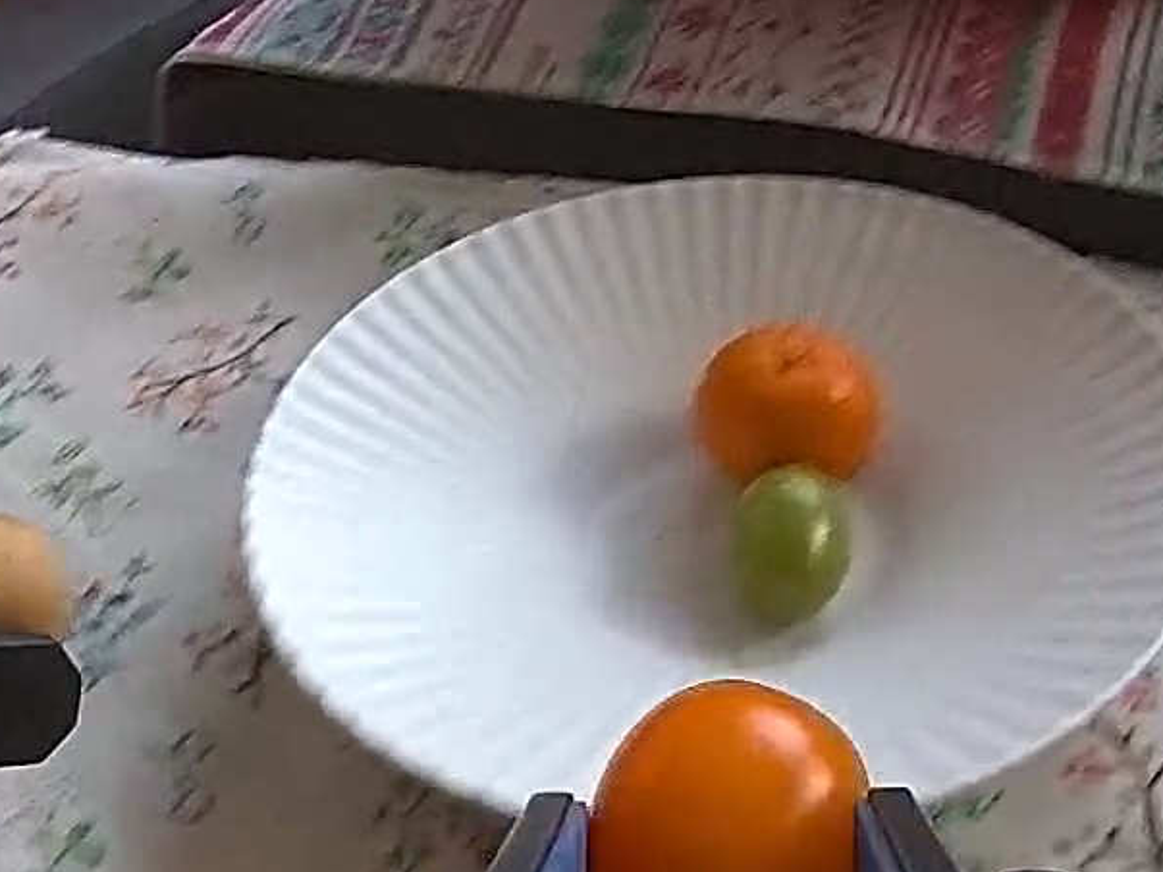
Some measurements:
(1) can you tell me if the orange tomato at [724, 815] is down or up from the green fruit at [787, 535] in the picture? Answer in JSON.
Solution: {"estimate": "down"}
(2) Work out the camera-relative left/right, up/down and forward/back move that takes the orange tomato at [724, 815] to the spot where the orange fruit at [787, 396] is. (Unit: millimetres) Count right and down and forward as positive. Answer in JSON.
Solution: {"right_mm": 15, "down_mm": -53, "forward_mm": 185}
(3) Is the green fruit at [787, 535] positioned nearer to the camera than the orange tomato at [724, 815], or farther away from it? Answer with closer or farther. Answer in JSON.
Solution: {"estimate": "farther"}
